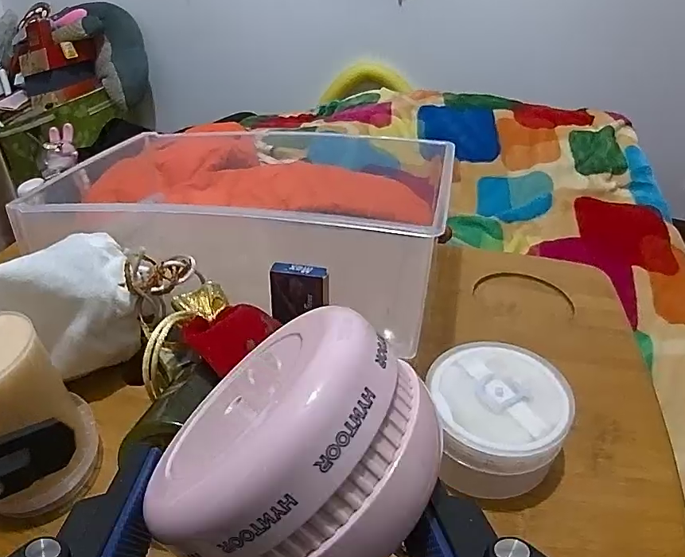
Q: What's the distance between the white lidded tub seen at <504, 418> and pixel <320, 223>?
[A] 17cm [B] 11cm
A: B
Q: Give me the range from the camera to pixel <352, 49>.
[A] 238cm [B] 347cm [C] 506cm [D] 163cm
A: D
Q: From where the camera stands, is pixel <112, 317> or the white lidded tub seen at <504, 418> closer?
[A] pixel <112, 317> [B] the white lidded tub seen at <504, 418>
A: B
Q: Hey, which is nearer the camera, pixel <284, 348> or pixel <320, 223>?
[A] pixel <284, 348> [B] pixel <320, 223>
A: A
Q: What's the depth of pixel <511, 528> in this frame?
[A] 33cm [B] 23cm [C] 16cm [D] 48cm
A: C
